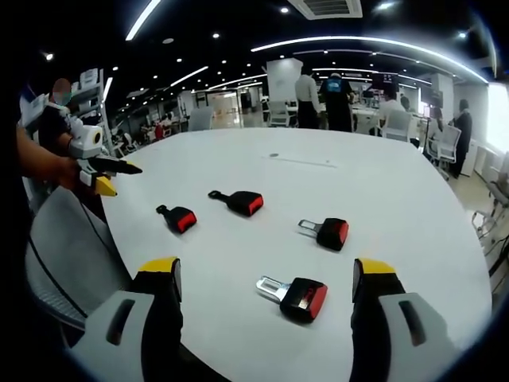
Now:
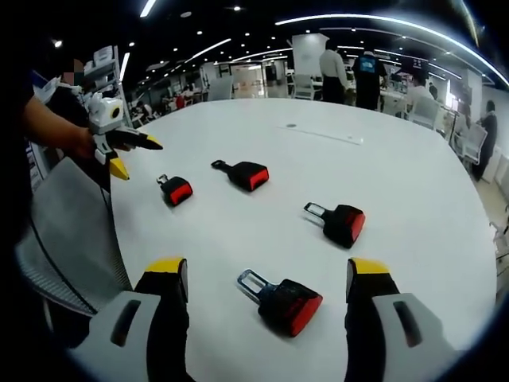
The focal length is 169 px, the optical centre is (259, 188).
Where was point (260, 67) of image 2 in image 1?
[235, 94]
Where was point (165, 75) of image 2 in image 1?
[144, 103]
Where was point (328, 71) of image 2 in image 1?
[302, 96]
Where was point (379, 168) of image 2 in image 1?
[356, 185]
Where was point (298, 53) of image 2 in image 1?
[272, 79]
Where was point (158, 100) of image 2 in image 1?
[137, 129]
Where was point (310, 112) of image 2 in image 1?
[290, 140]
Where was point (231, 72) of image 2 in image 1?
[208, 100]
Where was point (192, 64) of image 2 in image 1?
[170, 93]
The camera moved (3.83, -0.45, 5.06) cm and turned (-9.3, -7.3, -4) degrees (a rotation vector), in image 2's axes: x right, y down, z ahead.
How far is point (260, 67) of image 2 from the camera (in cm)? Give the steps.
Same point in image 1: (235, 94)
Lens distortion: too large to triangulate
Estimated depth ≈ 504.7 cm
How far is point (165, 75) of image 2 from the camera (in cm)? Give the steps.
Same point in image 1: (144, 103)
Lens distortion: too large to triangulate
Estimated depth ≈ 463.9 cm
